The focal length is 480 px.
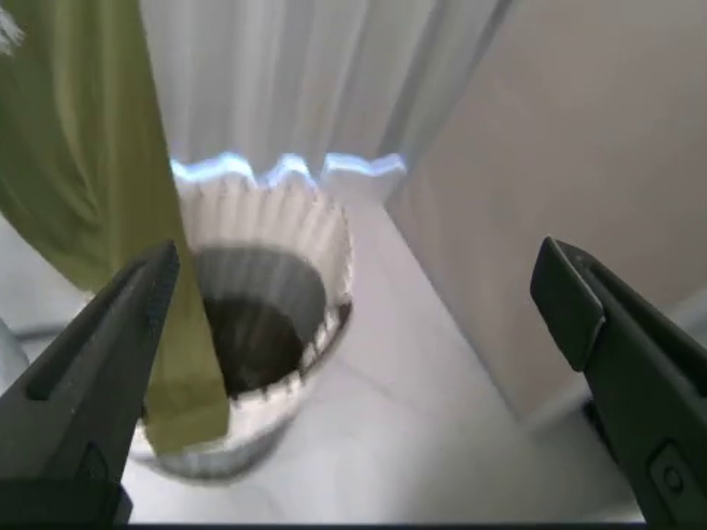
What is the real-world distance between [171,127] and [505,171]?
0.882 m

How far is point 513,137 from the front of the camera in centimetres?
117.7

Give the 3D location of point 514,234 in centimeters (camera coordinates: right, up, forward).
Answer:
(38.9, 7.4, 118.6)

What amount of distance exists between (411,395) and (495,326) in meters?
0.280

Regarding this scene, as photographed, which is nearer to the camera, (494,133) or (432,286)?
(494,133)

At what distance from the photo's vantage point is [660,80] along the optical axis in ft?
2.900

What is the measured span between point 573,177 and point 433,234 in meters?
0.461

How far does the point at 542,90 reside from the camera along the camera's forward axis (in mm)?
1098

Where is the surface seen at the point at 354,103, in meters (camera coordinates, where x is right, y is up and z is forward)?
(0.000, 0.482, 1.421)

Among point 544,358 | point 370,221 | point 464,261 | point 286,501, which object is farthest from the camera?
point 370,221

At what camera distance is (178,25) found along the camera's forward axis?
1082mm

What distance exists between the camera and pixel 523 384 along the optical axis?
1173 millimetres

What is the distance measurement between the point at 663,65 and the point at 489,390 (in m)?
0.809

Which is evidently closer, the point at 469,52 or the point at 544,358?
the point at 544,358

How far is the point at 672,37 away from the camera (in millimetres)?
863

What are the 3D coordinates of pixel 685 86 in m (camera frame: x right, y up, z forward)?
(0.569, 0.308, 0.850)

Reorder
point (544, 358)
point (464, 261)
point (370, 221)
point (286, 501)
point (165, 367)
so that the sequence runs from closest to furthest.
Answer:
point (165, 367)
point (286, 501)
point (544, 358)
point (464, 261)
point (370, 221)

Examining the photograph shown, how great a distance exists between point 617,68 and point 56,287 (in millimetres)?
1302

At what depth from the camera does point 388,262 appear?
58.65 inches

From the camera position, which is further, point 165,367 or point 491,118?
point 491,118

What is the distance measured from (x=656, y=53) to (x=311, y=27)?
74.2 cm

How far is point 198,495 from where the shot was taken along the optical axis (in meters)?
0.892

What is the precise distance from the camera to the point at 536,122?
111.8 cm
